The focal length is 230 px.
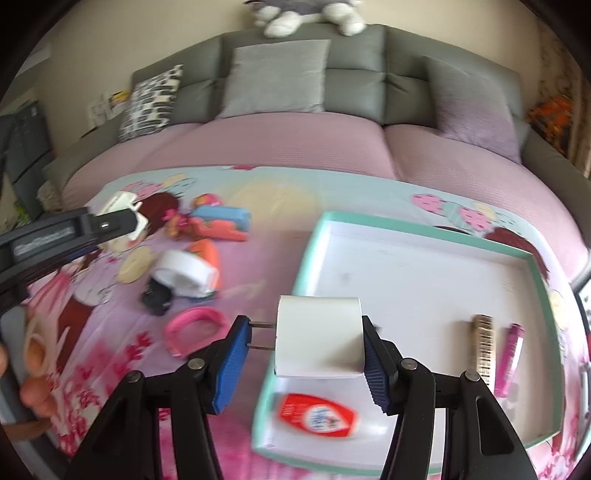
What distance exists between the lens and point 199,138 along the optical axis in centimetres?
57.9

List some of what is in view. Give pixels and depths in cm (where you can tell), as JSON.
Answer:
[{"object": "brown stick", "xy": [484, 343], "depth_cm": 14.0}, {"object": "red-and-white sachet", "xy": [318, 415], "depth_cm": 12.5}, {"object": "pink stick", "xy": [512, 358]}, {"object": "white tape roll", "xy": [185, 271], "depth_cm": 16.9}, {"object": "blue-and-orange toy", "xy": [222, 221], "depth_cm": 24.4}, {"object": "white plug adapter", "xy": [318, 336], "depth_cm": 10.0}]

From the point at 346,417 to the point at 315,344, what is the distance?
0.073m

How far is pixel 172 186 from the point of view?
36.8 cm

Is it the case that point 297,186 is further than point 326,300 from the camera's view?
Yes

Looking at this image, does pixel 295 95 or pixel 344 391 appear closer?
pixel 344 391

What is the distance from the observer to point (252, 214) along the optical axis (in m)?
0.294

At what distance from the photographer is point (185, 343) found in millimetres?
182

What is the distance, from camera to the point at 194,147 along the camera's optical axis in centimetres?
53.3

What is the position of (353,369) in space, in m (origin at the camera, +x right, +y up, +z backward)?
(0.024, -0.049, -0.093)

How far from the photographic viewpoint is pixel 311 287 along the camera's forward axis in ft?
0.693

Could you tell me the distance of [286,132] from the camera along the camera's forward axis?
1.756 feet

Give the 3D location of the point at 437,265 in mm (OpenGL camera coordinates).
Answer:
(152, -5, -219)

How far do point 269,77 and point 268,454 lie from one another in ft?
3.158

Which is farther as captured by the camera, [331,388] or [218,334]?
[218,334]

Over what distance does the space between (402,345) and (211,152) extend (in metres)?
0.561

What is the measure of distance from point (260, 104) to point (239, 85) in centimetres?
14.0

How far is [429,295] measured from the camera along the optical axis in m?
0.197
